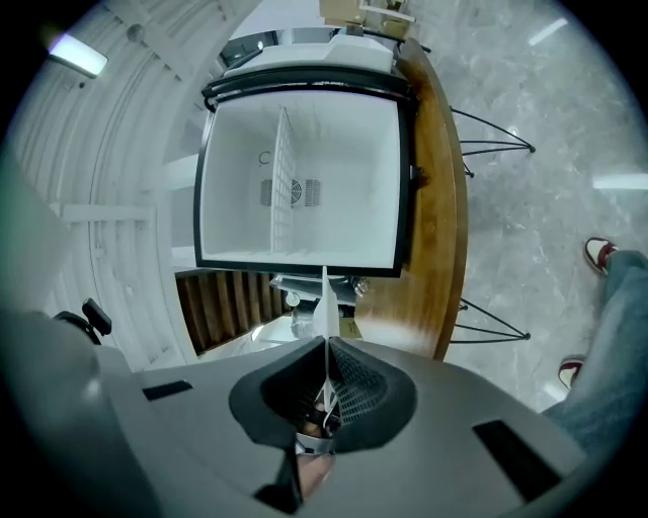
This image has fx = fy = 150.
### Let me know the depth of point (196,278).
Approximately 214.8 cm.

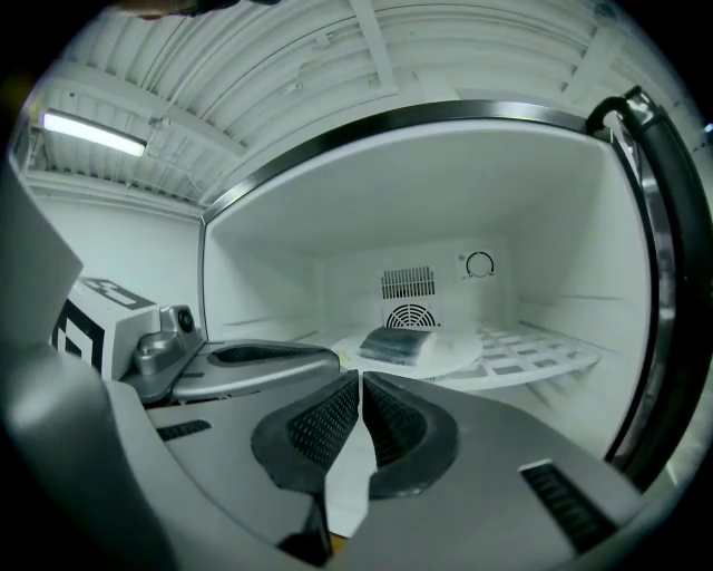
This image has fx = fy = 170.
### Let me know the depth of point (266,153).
Approximately 174.4 cm.

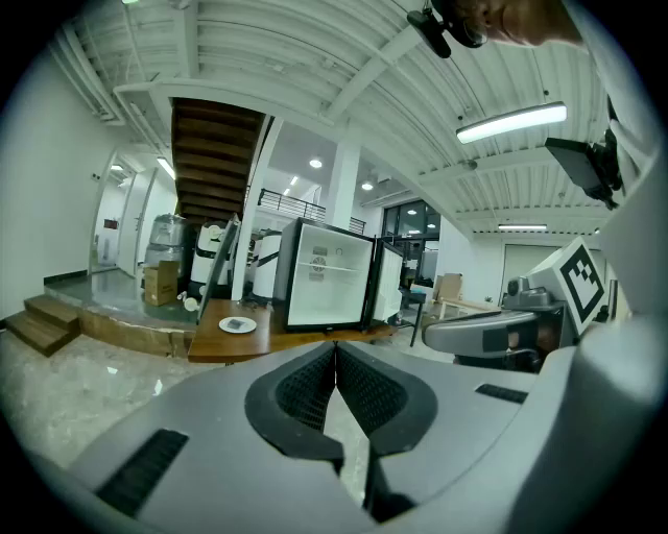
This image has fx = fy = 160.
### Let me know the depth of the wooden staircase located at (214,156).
Approximately 210.0 cm.

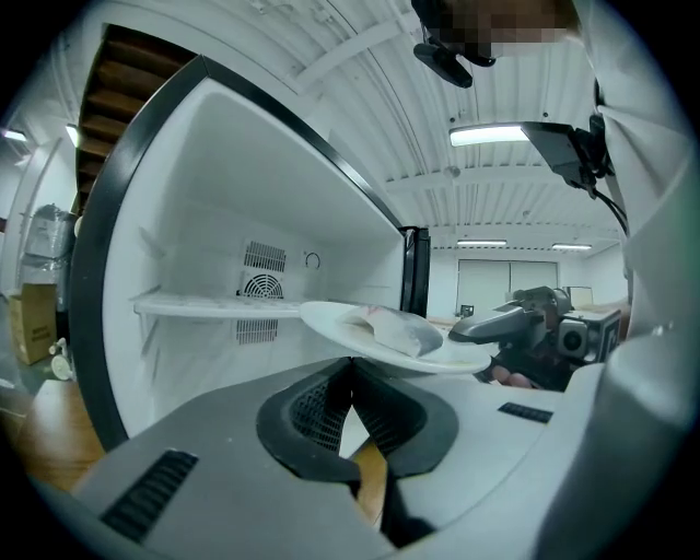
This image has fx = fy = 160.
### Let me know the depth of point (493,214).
Approximately 329.6 cm.

